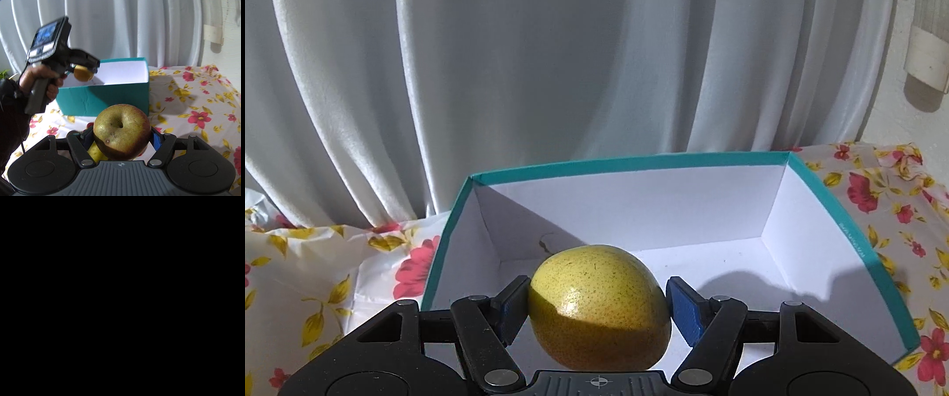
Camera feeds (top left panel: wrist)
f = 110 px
Prompt: The yellow fruit at (94,153): how much farther than pixel (132,143)?
Response: 3.6 inches

Prompt: which of the greenish-red apple at (122,131) and pixel (132,64) does the camera see from farther away
Response: pixel (132,64)

Prompt: Range to pixel (191,98)?
Response: 14.1 inches

Prompt: How much greater is the camera distance to pixel (146,52) than to pixel (141,8)?
Response: 5.4 inches

Prompt: Depth of pixel (101,5) from the viewer?
Response: 16.0 inches

